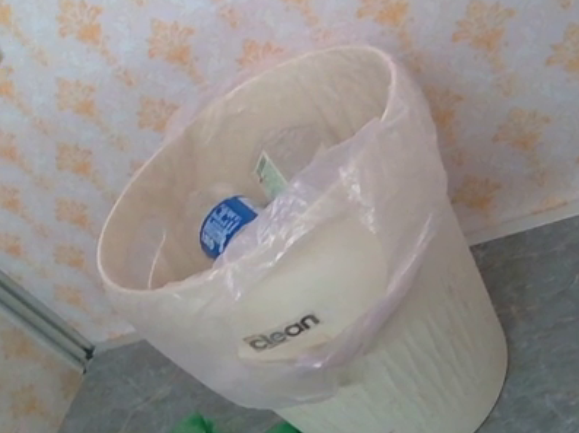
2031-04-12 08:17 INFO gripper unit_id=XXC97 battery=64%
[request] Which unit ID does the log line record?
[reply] The log line records the unit ID XXC97.
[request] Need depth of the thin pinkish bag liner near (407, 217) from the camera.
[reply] ~31.6 cm
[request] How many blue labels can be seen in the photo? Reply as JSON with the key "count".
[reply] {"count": 1}
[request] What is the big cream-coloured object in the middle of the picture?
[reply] It is a trash bin.
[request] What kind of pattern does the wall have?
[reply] The wall has a repeating orange floral pattern on a pale background.
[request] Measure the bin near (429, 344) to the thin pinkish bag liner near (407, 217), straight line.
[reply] ~13.8 cm
